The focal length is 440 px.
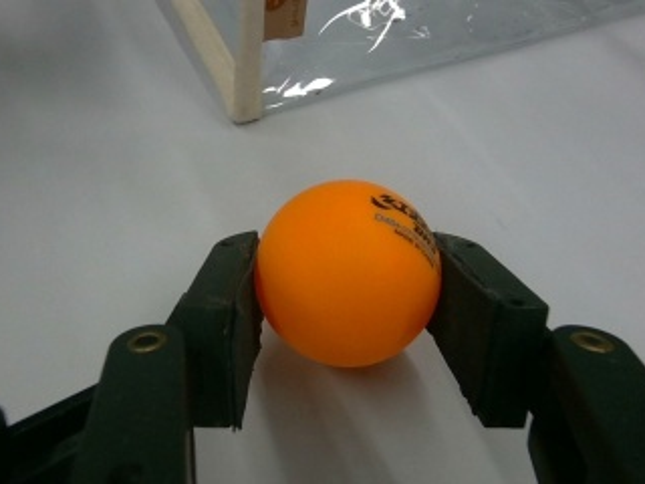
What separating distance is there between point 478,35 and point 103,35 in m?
0.161

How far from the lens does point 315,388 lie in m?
0.112

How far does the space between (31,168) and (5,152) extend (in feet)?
0.042

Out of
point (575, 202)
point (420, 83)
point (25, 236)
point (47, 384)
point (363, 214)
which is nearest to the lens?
point (363, 214)

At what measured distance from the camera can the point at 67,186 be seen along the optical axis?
5.42 inches

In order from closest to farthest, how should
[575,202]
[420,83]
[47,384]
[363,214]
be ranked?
[363,214]
[47,384]
[575,202]
[420,83]

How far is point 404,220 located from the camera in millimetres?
71

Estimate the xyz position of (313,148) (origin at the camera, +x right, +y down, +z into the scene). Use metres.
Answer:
(-0.003, -0.033, 0.154)

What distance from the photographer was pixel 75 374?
0.108 meters

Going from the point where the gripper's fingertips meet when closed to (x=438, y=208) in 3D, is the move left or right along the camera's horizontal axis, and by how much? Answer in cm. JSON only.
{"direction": "right", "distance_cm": 3.3}

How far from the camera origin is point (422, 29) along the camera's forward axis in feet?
0.636

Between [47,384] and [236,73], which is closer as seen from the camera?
[47,384]

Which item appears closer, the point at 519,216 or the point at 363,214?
the point at 363,214

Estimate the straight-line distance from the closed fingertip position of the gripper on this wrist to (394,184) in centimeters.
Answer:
4.7

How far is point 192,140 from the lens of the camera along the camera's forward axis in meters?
0.151

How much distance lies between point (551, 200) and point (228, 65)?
123mm

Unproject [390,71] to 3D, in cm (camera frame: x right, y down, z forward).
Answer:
(2.7, -6.9, 17.8)

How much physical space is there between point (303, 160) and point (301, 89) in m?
0.036

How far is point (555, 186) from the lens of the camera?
0.152 meters

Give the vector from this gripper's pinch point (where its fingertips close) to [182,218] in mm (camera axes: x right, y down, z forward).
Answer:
(-48, -14, 22)

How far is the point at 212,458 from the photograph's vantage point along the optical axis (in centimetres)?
10.1

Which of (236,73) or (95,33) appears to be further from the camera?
(95,33)

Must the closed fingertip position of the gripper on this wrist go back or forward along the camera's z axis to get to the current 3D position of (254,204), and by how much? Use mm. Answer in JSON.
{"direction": "forward", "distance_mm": 27}

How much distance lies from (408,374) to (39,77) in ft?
0.555

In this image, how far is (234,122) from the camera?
15.6 centimetres

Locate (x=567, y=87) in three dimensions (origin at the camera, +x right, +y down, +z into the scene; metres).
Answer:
(0.099, -0.063, 0.180)

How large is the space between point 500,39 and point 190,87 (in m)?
0.135
